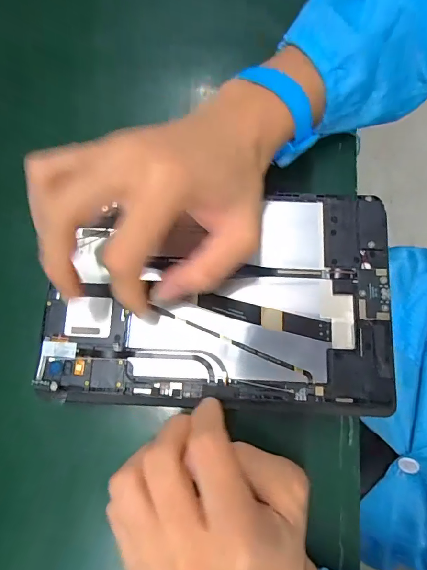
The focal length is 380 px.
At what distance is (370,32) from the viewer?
25.3cm

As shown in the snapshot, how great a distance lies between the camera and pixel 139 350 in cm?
26.0

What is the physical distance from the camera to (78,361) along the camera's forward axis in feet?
0.836

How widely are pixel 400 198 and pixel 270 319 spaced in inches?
46.99

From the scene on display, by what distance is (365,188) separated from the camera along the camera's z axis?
1267 mm

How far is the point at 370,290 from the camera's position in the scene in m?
0.264

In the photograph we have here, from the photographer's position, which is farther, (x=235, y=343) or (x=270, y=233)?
(x=270, y=233)

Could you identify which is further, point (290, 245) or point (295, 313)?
point (290, 245)

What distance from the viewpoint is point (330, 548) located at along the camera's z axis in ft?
0.829

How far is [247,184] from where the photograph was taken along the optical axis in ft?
0.720

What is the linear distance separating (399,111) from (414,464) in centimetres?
35.1

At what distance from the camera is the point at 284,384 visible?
9.95 inches

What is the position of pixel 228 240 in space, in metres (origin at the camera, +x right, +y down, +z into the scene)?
(0.009, -0.027, 0.224)

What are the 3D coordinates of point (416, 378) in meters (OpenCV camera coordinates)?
(0.228, 0.105, 0.424)

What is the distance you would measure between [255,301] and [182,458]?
0.117 m

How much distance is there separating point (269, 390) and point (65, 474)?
2.524 ft

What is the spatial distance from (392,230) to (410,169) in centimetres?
20.9

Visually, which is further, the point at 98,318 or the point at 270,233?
the point at 270,233

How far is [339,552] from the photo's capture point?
0.830 ft

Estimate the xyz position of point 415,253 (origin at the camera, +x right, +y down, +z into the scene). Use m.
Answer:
(0.258, -0.040, 0.481)

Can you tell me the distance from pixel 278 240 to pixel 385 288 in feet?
0.397
